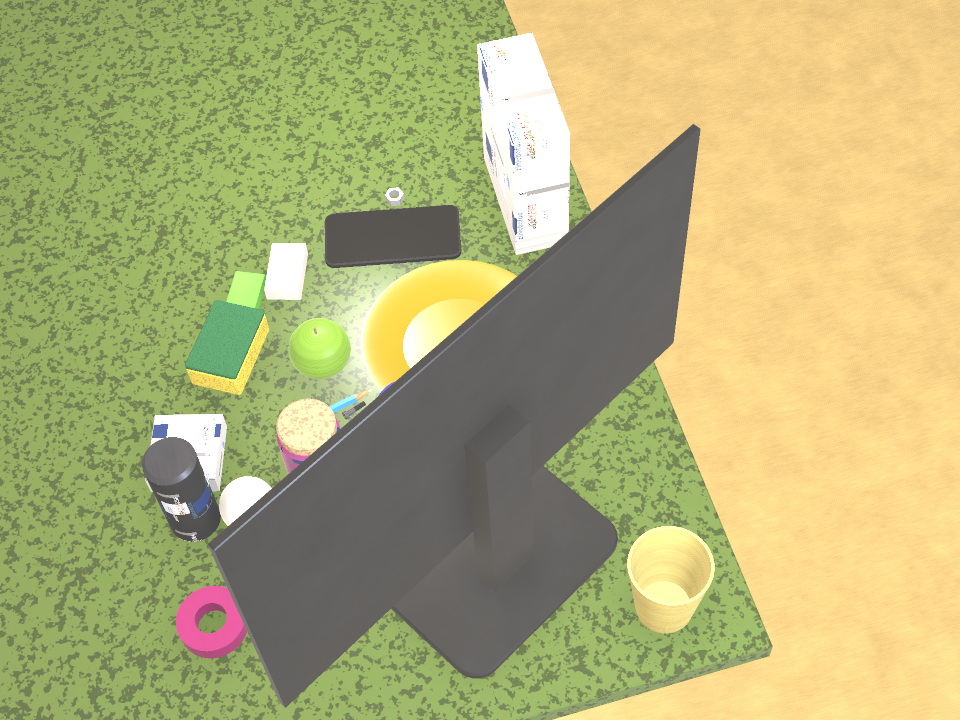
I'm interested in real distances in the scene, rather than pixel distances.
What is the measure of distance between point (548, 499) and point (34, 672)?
21.27 inches

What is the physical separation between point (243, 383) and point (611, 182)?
4.241 ft

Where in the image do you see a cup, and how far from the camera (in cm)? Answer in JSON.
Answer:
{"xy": [669, 576], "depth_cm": 146.7}

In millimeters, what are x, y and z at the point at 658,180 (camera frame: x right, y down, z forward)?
(148, -149, 1227)

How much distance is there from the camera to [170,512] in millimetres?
1467

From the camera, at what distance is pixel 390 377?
1.608m

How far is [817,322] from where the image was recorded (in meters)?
2.565

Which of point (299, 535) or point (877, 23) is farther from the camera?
point (877, 23)

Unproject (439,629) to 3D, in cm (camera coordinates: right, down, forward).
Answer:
(-4.0, 26.5, 145.1)

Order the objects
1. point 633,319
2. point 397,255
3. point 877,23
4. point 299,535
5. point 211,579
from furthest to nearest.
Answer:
point 877,23 → point 397,255 → point 211,579 → point 633,319 → point 299,535

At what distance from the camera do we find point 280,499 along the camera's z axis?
1064 mm

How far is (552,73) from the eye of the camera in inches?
114.36

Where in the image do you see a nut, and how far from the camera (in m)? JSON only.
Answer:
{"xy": [393, 193], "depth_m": 1.757}

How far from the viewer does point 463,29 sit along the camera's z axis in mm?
1903

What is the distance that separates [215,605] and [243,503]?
0.105 meters

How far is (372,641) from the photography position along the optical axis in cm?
145.8

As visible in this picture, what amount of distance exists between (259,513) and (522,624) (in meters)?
0.469

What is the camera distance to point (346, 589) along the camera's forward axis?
4.114ft

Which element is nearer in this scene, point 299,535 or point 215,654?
point 299,535
